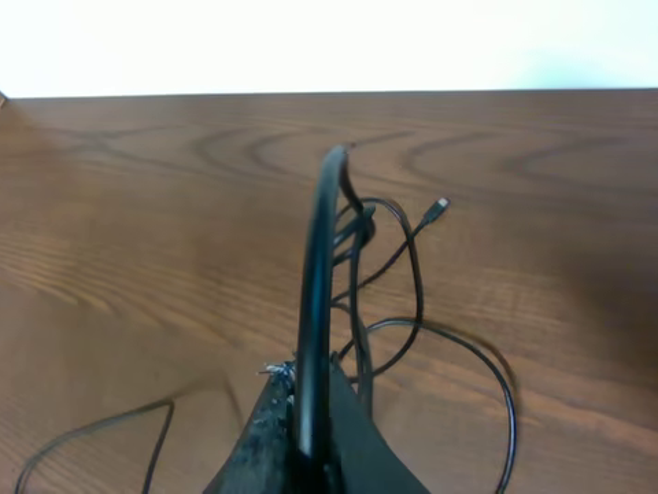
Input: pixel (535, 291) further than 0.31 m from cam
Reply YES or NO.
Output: YES.
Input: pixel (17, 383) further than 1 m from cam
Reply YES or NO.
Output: NO.
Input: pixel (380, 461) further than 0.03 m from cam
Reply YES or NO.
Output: YES.
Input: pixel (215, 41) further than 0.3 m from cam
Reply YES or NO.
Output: YES.
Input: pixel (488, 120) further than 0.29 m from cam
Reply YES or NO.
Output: YES.
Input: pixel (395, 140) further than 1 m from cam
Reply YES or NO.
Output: NO.
